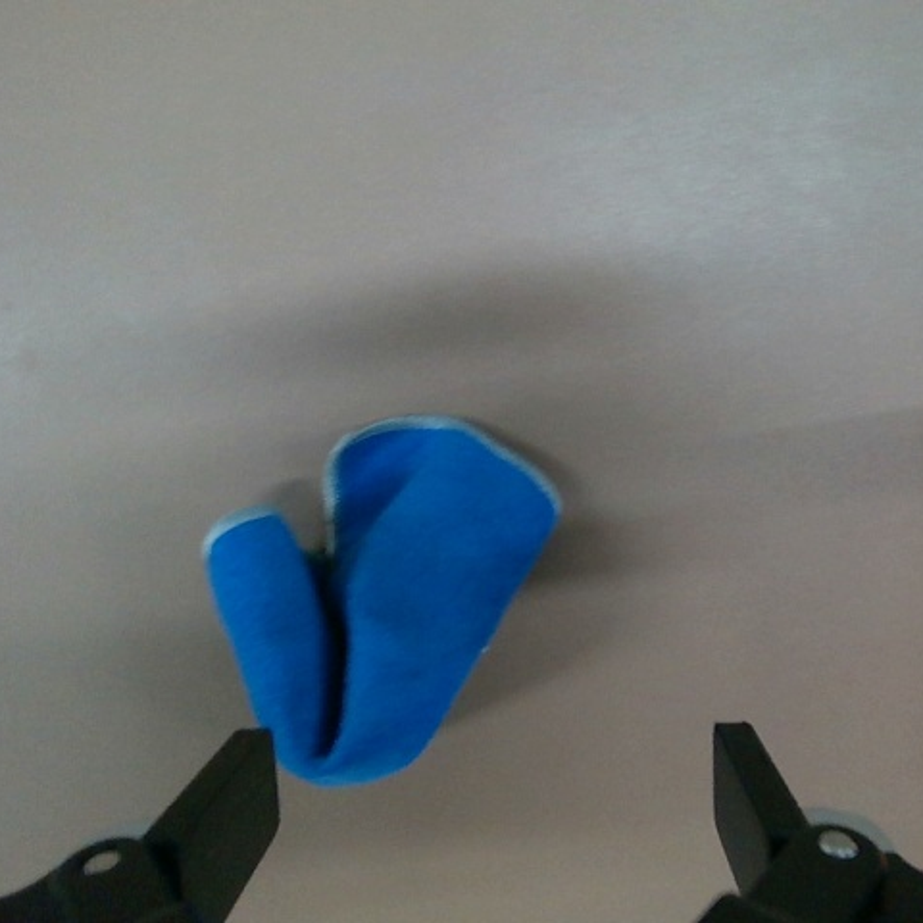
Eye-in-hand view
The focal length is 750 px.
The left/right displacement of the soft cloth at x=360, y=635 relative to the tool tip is 2.1 inches to the left.
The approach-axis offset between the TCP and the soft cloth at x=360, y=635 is 3.9 inches.
